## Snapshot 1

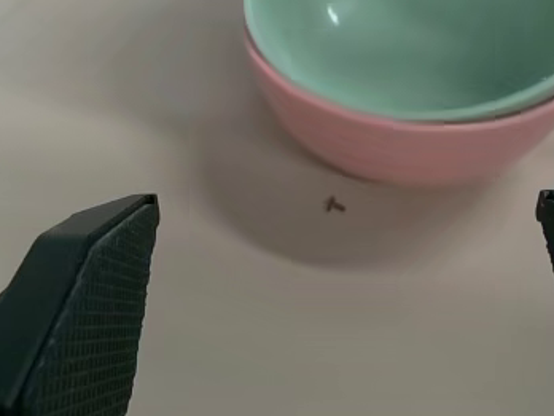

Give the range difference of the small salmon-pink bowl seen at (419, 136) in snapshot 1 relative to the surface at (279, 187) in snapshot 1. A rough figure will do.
-6 cm
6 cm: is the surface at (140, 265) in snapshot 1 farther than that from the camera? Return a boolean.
true
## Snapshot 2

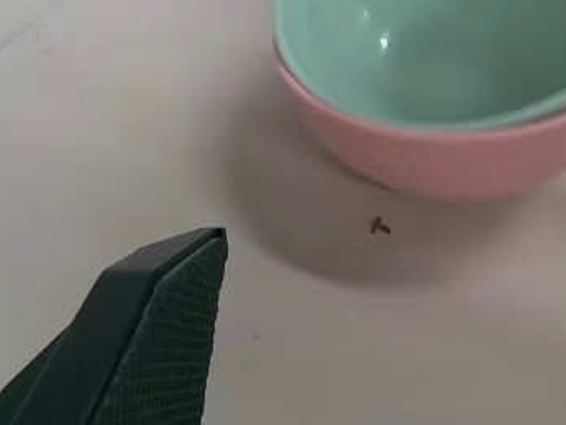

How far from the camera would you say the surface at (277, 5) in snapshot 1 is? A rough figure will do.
25 cm
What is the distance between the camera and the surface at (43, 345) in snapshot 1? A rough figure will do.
6 cm
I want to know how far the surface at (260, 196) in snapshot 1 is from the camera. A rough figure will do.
25 cm
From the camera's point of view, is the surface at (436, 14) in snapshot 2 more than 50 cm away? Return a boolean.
false
